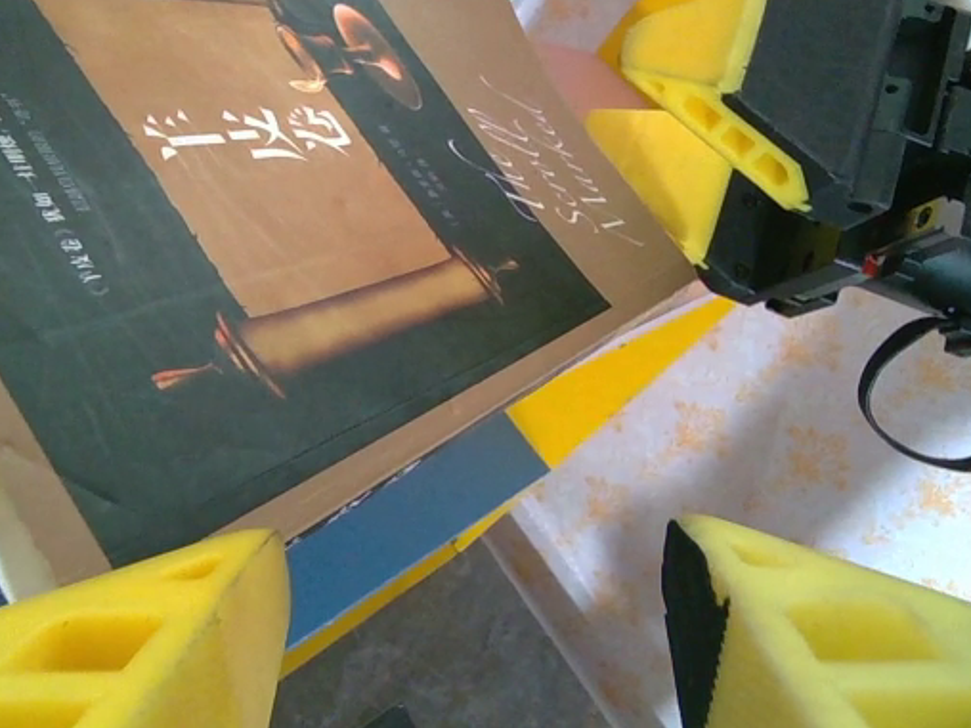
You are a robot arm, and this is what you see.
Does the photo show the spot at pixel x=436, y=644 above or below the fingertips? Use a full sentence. The spot at pixel x=436, y=644 appears below the fingertips in the photo.
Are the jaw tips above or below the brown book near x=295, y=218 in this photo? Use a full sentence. In the photo, the jaw tips are below the brown book near x=295, y=218.
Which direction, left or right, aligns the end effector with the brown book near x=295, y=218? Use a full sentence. Horizontally, the brown book near x=295, y=218 is offset from the gripper to the left.
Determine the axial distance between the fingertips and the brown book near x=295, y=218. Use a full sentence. The gripper's remaining advance to be level with the brown book near x=295, y=218 is 70 mm.
